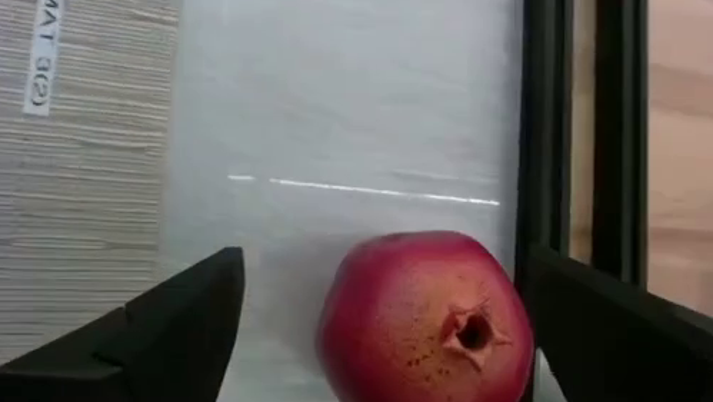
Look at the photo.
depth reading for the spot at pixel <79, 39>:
19.4 centimetres
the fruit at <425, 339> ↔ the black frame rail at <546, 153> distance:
14.6 centimetres
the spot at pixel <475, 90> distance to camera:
25.4 centimetres
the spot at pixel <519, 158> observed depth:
26.0 centimetres
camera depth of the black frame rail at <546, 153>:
25.4 centimetres
